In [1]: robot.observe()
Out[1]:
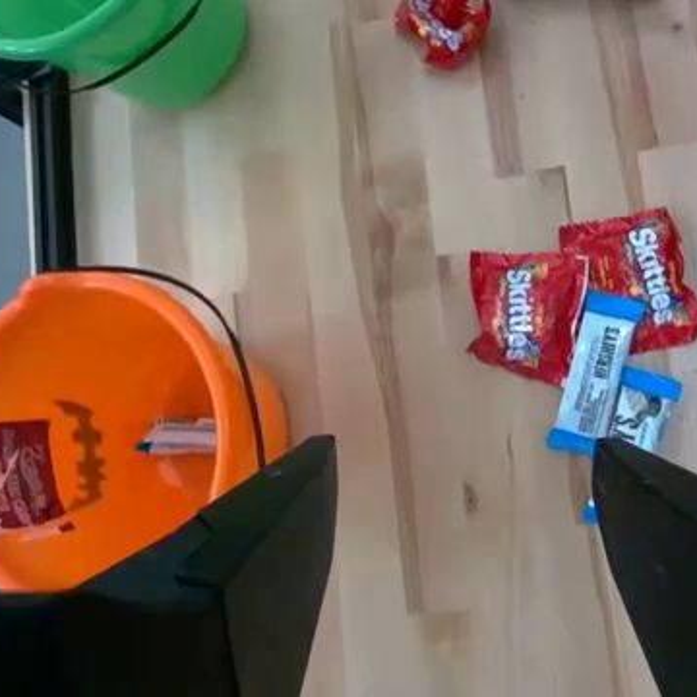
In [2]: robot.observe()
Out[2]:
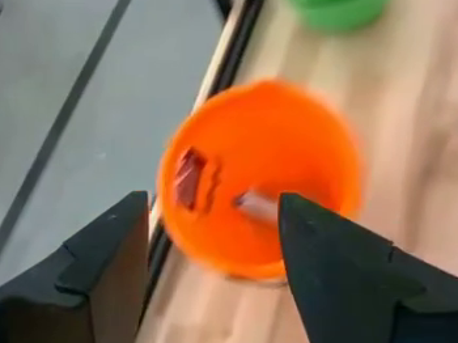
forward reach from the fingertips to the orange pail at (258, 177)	329 millimeters.
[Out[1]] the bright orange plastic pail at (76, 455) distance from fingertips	354 millimeters.
